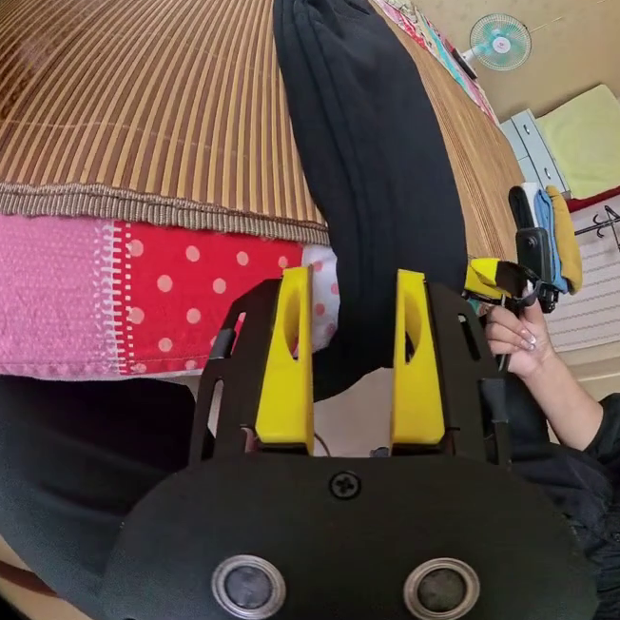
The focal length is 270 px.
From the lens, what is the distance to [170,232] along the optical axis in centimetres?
13.0

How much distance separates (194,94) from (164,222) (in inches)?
3.88

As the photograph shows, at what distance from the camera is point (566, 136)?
1.27 metres

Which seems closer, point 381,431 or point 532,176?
point 381,431

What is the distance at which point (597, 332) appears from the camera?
148.5 cm

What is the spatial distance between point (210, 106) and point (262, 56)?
0.316 ft

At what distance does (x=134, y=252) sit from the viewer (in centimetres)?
12.1

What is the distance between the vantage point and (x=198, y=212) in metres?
0.14

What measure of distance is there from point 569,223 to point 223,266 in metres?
1.02

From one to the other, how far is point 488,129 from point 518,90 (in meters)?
1.54

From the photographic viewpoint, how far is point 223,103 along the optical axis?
14.9 cm

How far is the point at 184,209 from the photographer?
0.429 feet

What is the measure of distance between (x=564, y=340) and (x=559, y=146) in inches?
71.89

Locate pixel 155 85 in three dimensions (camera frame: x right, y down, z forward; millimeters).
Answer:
(-110, -139, 122)

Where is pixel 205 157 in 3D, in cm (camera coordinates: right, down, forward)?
(-6.6, -8.8, 13.9)

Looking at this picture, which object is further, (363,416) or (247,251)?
(363,416)

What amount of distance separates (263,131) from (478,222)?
431 millimetres

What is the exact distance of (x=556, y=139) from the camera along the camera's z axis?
134.9 centimetres

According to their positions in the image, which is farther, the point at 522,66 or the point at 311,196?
the point at 522,66

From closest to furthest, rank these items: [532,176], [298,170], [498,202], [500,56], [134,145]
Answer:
[134,145] < [298,170] < [498,202] < [500,56] < [532,176]

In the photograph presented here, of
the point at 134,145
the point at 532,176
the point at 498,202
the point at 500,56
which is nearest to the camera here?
the point at 134,145

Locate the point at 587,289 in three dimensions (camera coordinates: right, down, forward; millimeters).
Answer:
(2451, -104, 1548)

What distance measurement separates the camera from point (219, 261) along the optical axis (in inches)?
5.79
